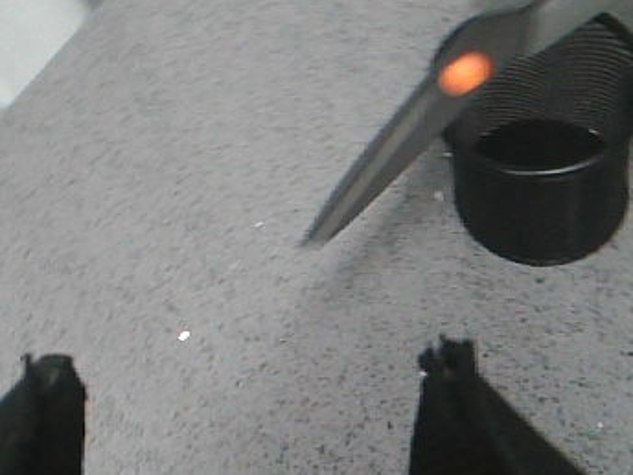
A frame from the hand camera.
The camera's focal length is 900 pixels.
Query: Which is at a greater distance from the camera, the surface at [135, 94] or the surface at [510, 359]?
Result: the surface at [135, 94]
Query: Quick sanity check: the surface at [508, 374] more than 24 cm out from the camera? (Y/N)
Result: Y
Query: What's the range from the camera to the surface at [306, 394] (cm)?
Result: 44.5 cm
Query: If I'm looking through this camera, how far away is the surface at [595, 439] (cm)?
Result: 41.2 cm
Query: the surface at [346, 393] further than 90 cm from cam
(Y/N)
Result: N
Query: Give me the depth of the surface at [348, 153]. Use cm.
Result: 49.9 cm
